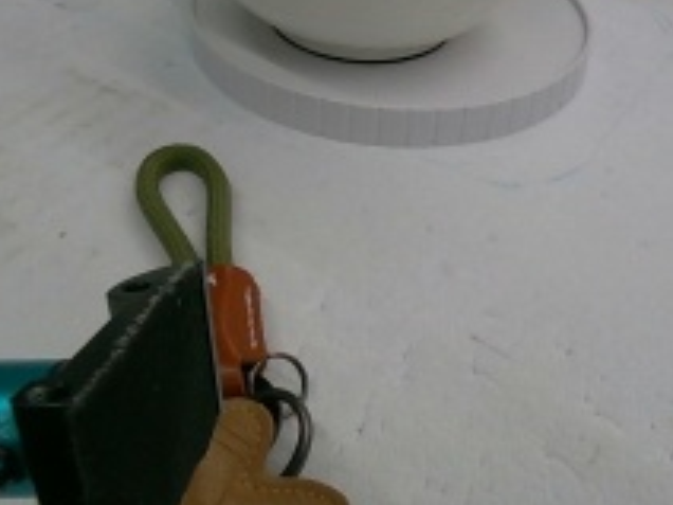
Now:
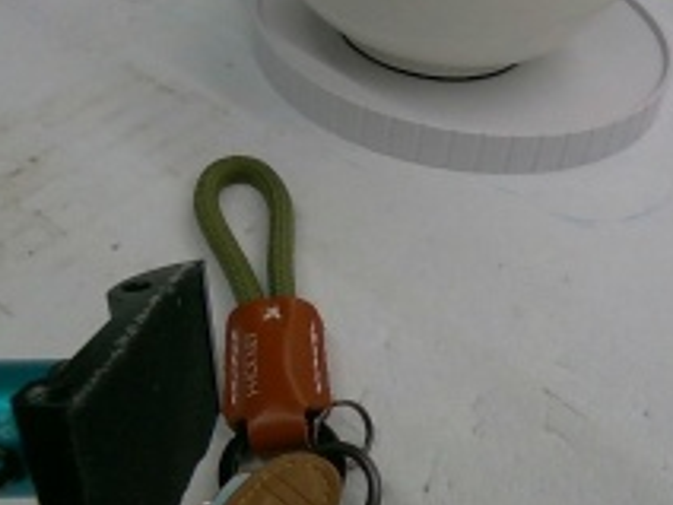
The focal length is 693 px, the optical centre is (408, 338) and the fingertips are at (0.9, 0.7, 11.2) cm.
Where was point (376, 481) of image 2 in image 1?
[306, 419]
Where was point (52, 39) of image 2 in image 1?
out of view
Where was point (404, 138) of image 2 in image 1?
[336, 119]
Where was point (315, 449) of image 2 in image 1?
[251, 396]
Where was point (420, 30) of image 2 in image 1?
[347, 16]
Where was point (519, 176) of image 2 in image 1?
[447, 147]
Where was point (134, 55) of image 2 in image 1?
[76, 60]
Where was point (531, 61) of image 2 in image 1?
[455, 39]
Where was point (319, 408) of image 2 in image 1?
[253, 360]
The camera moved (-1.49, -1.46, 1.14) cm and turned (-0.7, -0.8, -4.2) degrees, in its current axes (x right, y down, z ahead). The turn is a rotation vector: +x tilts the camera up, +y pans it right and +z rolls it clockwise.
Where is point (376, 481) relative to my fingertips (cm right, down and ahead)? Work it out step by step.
Same point in image 1: (306, 419)
Lens distortion: small
With the camera's turn undone = (306, 419) rotated by (0.7, 0.8, 4.2) degrees = (311, 403)
Shift in y = 403 - 481 = -78 px
Pixels from centre = 403 - 338 = 65 px
Depth = (focal length * move down - pixels from centre * move ahead) / shift = (693 * (-1.46) - 65 * 1.14) / (-78) = (-1011.78 - 74.1) / (-78) = -1085.88 / (-78) = 13.9 cm
Right of the camera = (x - centre x) * depth / focal length = (376 - 408) * 13.9 / 693 = -0.6 cm
Down from the camera = (y - centre y) * depth / focal length = (481 - 338) * 13.9 / 693 = 2.9 cm
From the fingertips = (right, down, depth) - fingertips = (-0.6, 2.9, 13.9) - (0.9, 0.7, 11.2) = (-1.5, 2.2, 2.7) cm
Between the fingers? no
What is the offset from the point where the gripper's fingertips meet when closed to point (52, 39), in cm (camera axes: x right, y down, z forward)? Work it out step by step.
Same point in image 1: out of view, so can't triangulate
Estimated depth: about 25.2 cm
Right of the camera: about -13.1 cm
Down from the camera: about -11.0 cm
From the fingertips = (right, down, depth) - fingertips = (-13.1, -11.0, 25.2) - (0.9, 0.7, 11.2) = (-14.0, -11.7, 14.0) cm
Between the fingers? no
